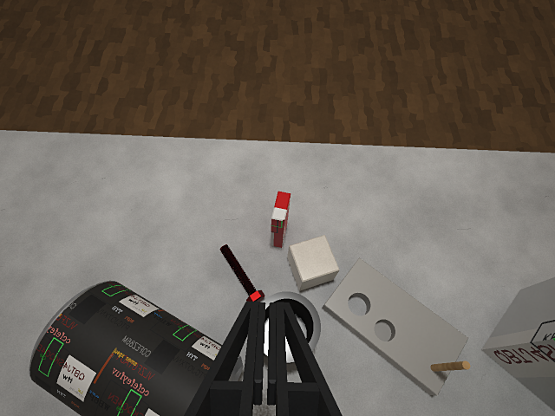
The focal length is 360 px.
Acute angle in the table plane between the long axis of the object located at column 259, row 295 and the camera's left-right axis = 56°
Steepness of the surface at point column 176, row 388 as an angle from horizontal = 8°
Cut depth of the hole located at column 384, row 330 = 1 centimeter
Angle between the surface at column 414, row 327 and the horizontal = 0°
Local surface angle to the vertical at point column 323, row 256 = 90°
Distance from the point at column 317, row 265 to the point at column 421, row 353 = 10 centimeters
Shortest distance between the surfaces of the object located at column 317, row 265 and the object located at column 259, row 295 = 3 centimeters
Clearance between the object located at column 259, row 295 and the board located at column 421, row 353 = 5 centimeters
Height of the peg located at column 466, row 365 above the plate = 5 centimeters
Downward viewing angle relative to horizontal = 64°
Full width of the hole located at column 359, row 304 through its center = 2 centimeters
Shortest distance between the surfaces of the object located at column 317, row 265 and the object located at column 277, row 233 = 1 centimeter
